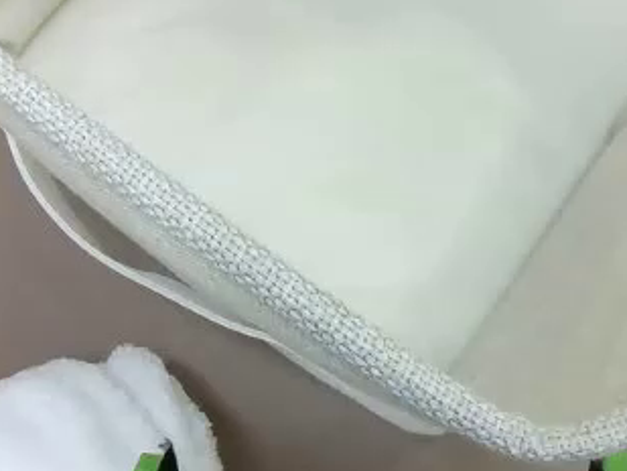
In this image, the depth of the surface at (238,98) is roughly 26 cm.
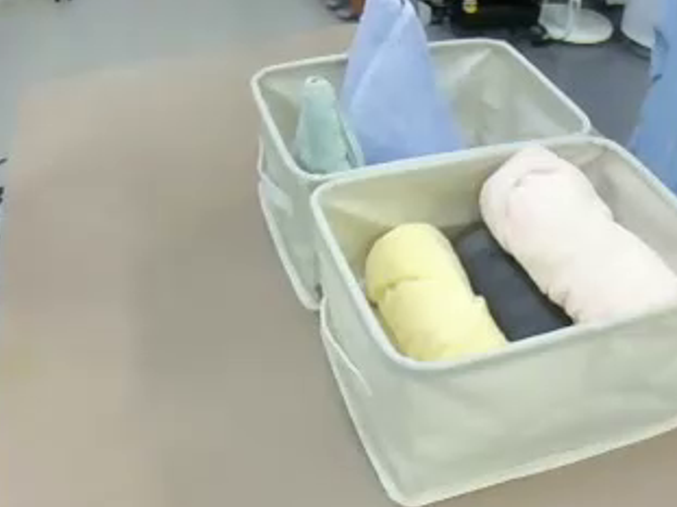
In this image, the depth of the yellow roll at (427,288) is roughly 61 cm.
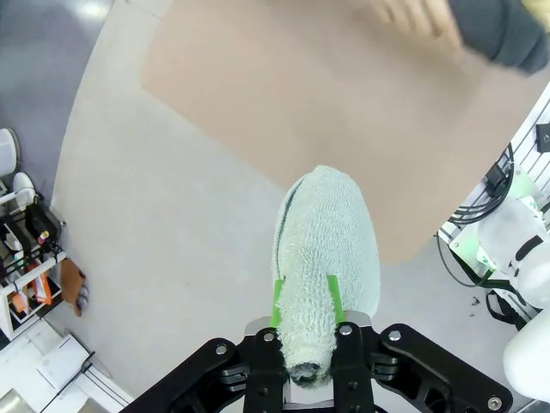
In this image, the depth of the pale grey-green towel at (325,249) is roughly 16 cm.
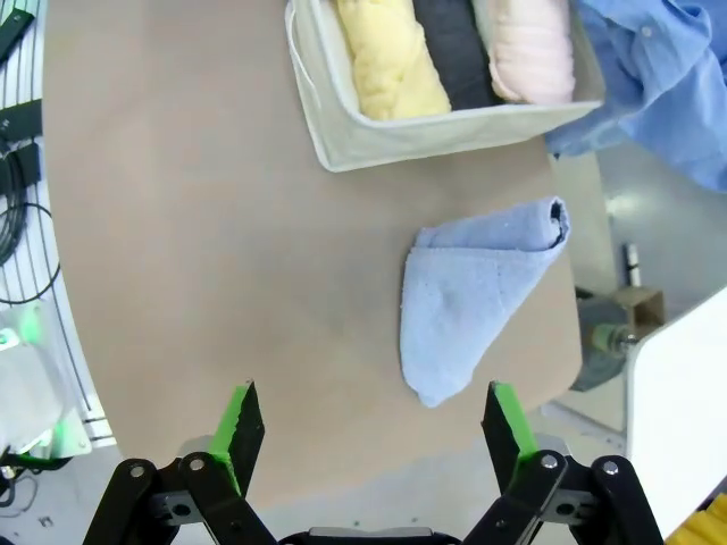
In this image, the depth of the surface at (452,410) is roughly 47 cm.
